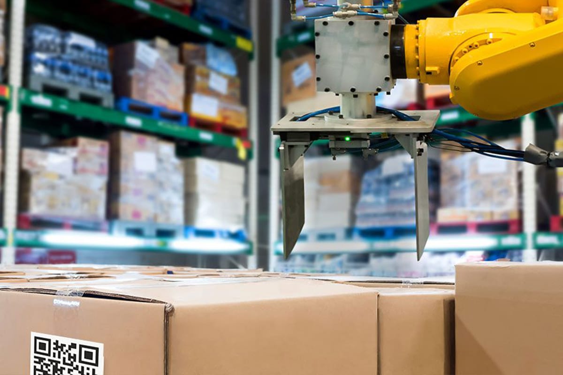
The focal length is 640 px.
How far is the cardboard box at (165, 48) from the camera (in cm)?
521.5
